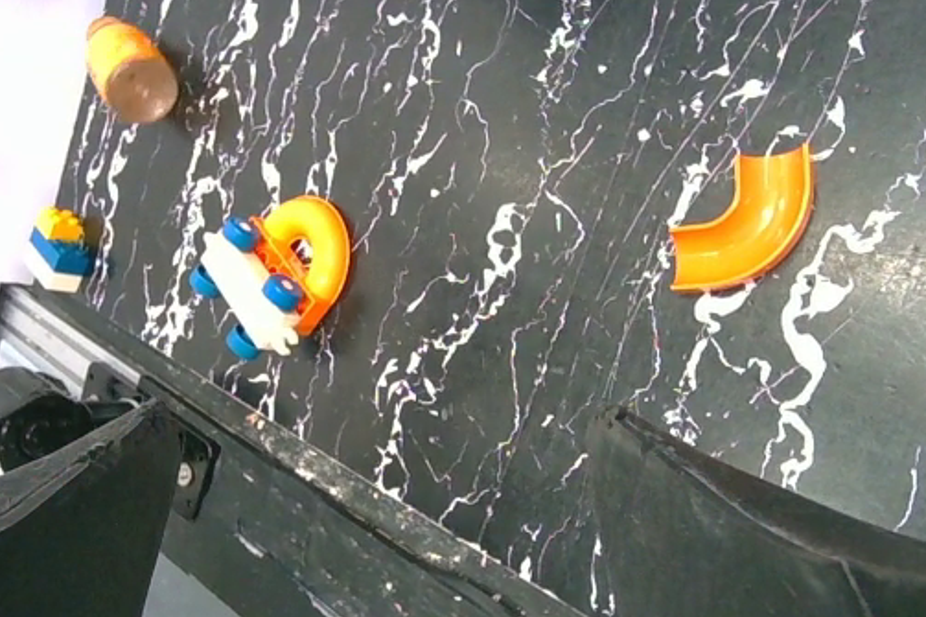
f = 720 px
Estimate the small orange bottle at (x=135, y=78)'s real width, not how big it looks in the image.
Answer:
approximately 6.0 centimetres
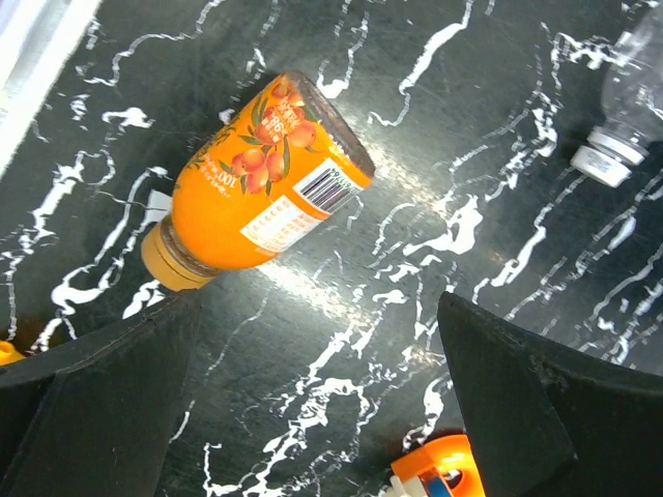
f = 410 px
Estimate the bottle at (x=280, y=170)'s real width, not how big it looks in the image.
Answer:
approximately 5.8 centimetres
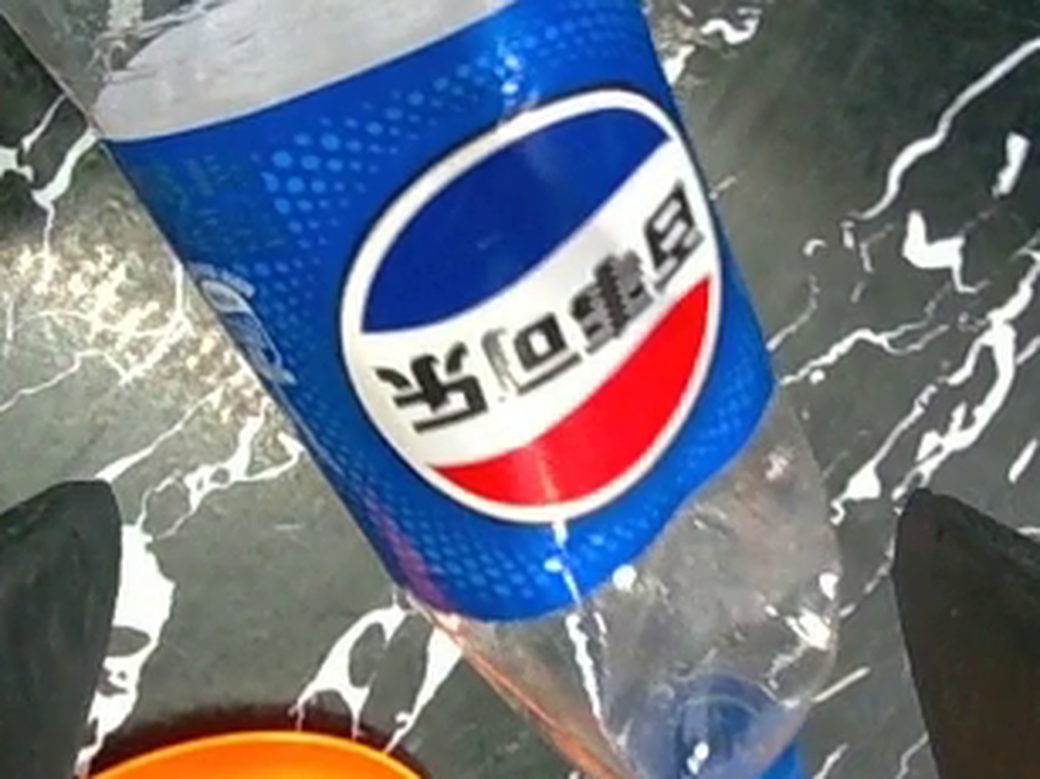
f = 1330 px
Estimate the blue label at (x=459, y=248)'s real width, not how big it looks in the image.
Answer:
approximately 5.7 centimetres
